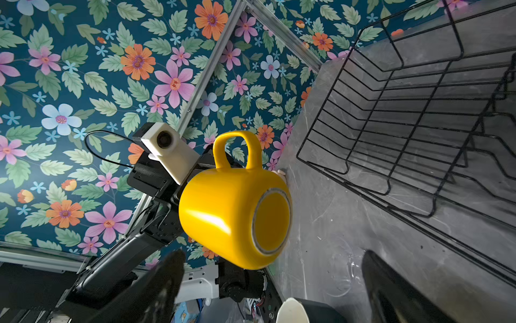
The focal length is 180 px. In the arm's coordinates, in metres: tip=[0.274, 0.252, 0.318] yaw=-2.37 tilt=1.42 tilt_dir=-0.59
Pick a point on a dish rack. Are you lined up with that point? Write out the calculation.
Dish rack: at (411, 136)
Spot straight below the gripper: (470, 320)
Error right in the image ≈ 0.083 m (measured parallel to the ground, though from here the point appears left of the landing spot)
Error up in the image ≈ 0.253 m
Image right, in the arm's axes = (cos(yaw), sin(yaw)) = (cos(-2.37), sin(-2.37)) = (-0.717, -0.697)
Image up, in the arm's axes = (-sin(yaw), cos(yaw)) = (0.697, -0.717)
Move = error right × image right + error up × image up = 0.083 × (-0.717, -0.697) + 0.253 × (0.697, -0.717) = (0.117, -0.239) m
New position = tip + move = (0.274, 0.252) + (0.117, -0.239) = (0.391, 0.013) m
Length of the move = √(0.117² + (-0.239)²) = 0.266 m
Lined up (within 0.02 m)? 0.266 ≥ 0.02, so no
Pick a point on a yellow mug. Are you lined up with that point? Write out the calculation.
Yellow mug: at (235, 203)
Spot straight below the gripper: (470, 320)
Error right in the image ≈ -0.025 m
Error up in the image ≈ 0.041 m
Image right, in the arm's axes = (cos(yaw), sin(yaw)) = (cos(-2.37), sin(-2.37)) = (-0.717, -0.697)
Image up, in the arm's axes = (-sin(yaw), cos(yaw)) = (0.697, -0.717)
Move = error right × image right + error up × image up = -0.025 × (-0.717, -0.697) + 0.041 × (0.697, -0.717) = (0.047, -0.012) m
New position = tip + move = (0.274, 0.252) + (0.047, -0.012) = (0.321, 0.240) m
Length of the move = √(0.047² + (-0.012)²) = 0.049 m
Lined up (within 0.02 m)? 0.049 ≥ 0.02, so no
